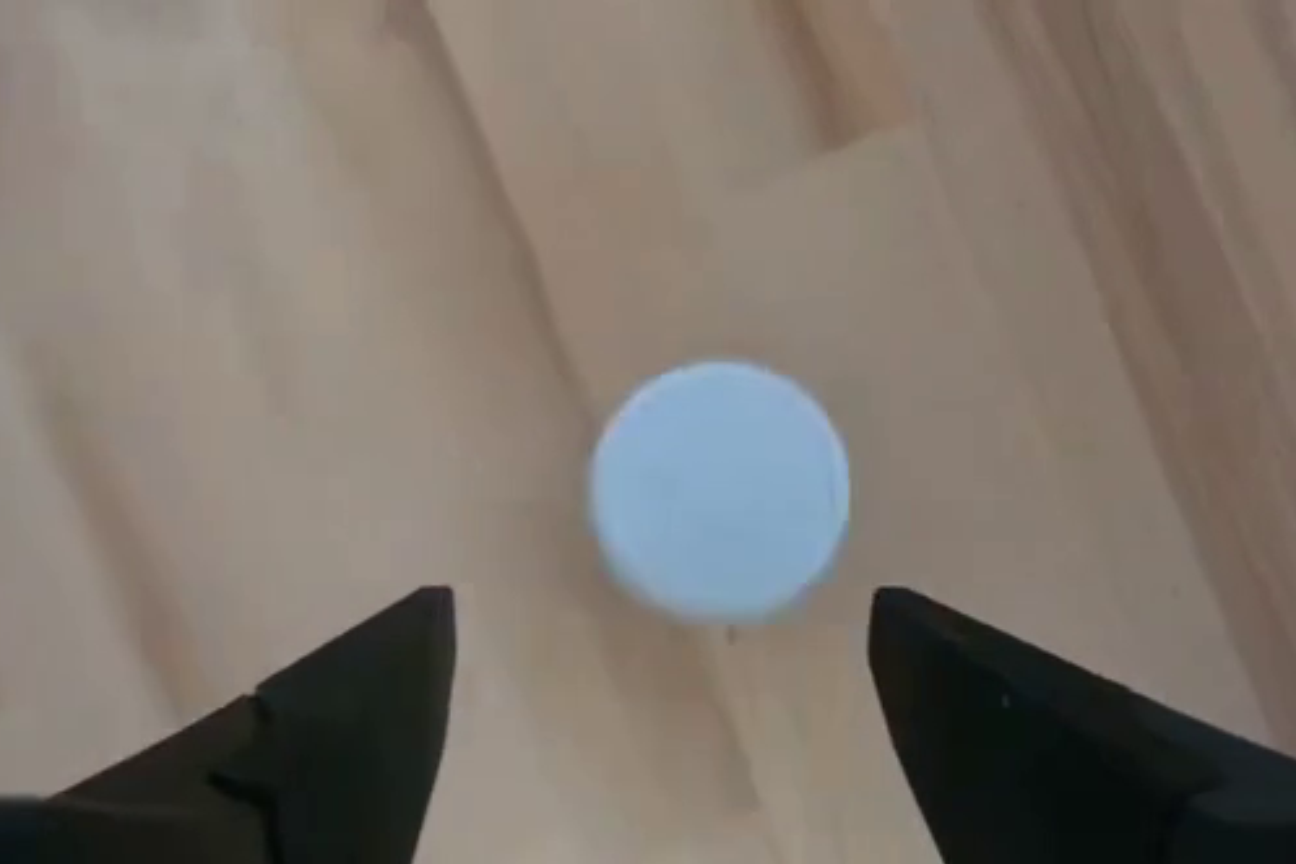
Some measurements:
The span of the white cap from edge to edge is 3.5 centimeters.
